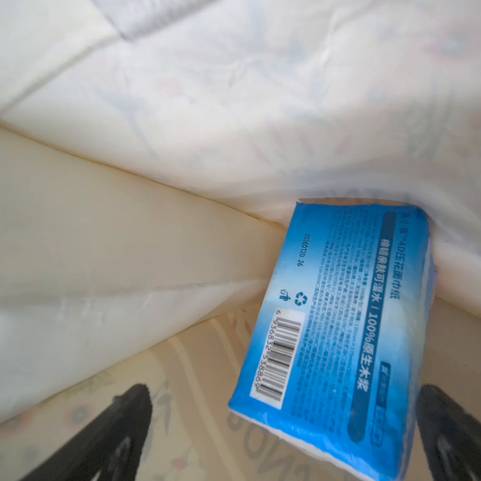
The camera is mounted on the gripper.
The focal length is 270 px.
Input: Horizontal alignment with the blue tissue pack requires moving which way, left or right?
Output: right
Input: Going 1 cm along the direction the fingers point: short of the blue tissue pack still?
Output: yes
